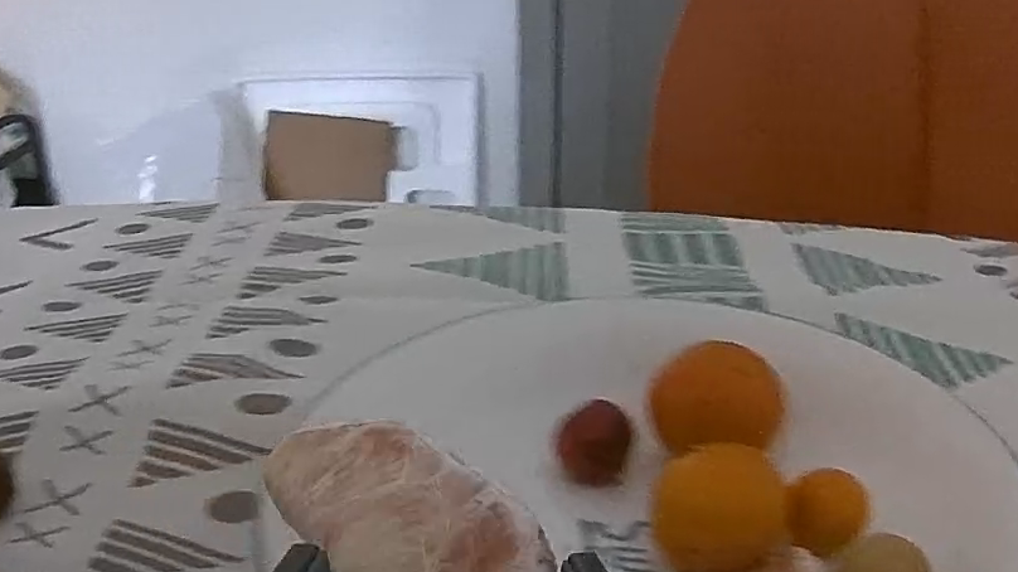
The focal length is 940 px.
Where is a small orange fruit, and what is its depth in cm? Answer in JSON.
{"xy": [824, 503], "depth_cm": 24.5}
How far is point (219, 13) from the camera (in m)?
1.691
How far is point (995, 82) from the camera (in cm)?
65.9
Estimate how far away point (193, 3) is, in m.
1.691
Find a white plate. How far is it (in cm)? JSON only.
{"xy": [488, 383], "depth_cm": 30.2}
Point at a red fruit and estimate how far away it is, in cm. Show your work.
Position in the image: (594, 441)
Opposite edges: (581, 482), (604, 400)
Size in pixels = √((604 - 581)² + (482 - 400)²) = 85 px
Physical size ≈ 2.6 cm
Depth = focal length · physical size / size in pixels = 940 · 2.6 / 85 = 28.8 cm
